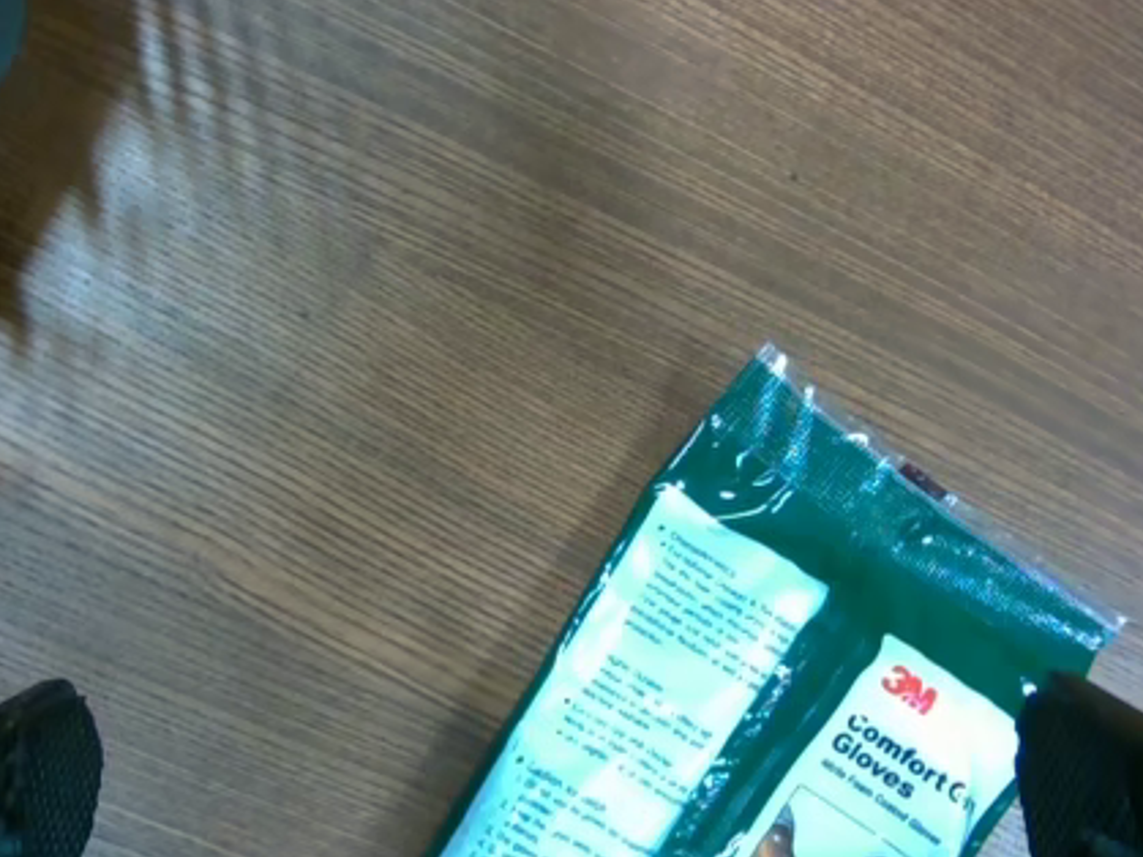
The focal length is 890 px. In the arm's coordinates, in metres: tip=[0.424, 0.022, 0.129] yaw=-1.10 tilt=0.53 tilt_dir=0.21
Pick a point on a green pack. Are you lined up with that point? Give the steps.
Green pack: at (754, 754)
Where the gripper would land: (474, 574)
Gap right in the image ≈ 0.074 m
Gap up in the image ≈ -0.047 m
Image right, in the arm's axes = (cos(yaw), sin(yaw)) = (cos(-1.10), sin(-1.10)) = (0.454, -0.891)
Image up, in the arm's axes = (-sin(yaw), cos(yaw)) = (0.891, 0.454)
Move = gap right · image right + gap up · image up = 0.074 · (0.454, -0.891) + (-0.047) · (0.891, 0.454) = (-0.008, -0.087) m
Goal = tip + move = (0.424, 0.022) + (-0.008, -0.087) = (0.416, -0.065) m
Distance to move = √((-0.008)² + (-0.087)²) = 0.087 m
Lined up (within 0.02 m)? 0.087 ≥ 0.02, so no
